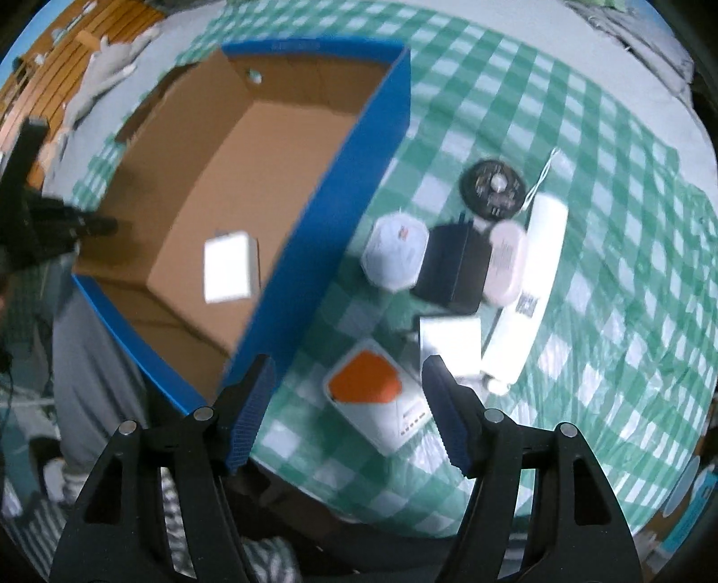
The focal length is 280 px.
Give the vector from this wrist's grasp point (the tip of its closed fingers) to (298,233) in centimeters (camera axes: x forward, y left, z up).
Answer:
(1.3, 2.7, 6.6)

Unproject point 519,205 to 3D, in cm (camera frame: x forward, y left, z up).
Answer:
(20.5, -15.4, 7.6)

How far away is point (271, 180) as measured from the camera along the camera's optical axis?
0.27m

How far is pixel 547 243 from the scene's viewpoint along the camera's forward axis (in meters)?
0.21

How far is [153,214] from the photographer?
260 millimetres

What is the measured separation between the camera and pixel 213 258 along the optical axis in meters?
0.24

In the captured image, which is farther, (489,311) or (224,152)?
(224,152)

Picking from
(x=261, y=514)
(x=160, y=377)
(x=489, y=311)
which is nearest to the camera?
(x=160, y=377)

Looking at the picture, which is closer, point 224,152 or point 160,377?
point 160,377

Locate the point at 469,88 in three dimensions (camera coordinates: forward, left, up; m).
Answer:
(0.243, -0.147, 0.243)

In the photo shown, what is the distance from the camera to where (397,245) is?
0.23 m

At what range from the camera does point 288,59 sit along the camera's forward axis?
0.686 ft

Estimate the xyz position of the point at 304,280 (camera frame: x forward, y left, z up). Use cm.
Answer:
(18.1, 2.8, 0.6)

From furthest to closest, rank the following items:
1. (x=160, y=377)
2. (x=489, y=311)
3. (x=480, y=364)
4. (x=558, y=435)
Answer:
(x=489, y=311) > (x=480, y=364) > (x=160, y=377) > (x=558, y=435)

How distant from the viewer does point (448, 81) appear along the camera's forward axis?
25.0 centimetres

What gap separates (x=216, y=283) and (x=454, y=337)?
20.8 centimetres

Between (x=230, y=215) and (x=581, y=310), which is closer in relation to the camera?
(x=581, y=310)

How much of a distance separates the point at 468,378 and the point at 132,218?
1.236ft

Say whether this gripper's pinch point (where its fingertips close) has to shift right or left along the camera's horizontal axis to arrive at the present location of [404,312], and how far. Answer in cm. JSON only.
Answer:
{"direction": "right", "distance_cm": 4.7}

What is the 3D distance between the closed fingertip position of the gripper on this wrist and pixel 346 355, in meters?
0.11

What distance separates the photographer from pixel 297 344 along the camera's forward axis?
23.2 cm

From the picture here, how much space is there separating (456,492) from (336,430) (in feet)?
0.43

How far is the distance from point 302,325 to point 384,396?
8.6 centimetres

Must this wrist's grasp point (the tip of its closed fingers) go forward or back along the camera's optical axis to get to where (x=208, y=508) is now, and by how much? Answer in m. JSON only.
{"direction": "back", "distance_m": 0.089}

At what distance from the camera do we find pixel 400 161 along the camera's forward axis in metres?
0.25

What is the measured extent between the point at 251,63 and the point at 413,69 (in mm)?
199

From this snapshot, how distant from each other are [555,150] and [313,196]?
0.28 m
